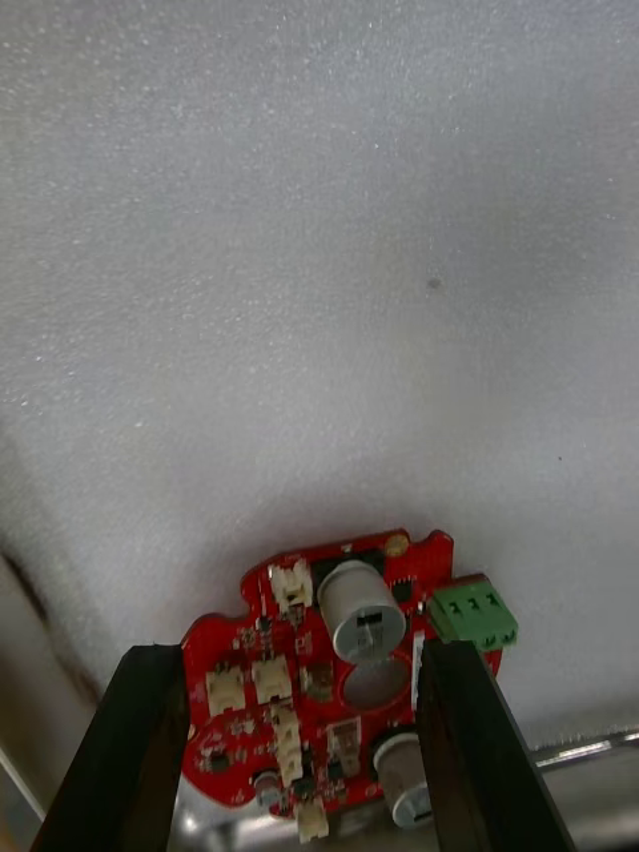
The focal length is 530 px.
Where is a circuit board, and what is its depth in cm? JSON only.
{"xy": [278, 694], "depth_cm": 12.2}
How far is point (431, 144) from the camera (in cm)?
10.2
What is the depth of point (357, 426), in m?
0.12
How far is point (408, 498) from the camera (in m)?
0.13
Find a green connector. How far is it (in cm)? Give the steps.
Pixel: (479, 614)
Edges: (435, 625), (508, 611)
Apparent size = sqrt((508 - 435)^2 + (625 - 611)^2) = 74 px
Real size: about 1.8 cm
Distance from the camera = focal length * real size / apparent size = 530 * 1.8 / 74 = 12.9 cm
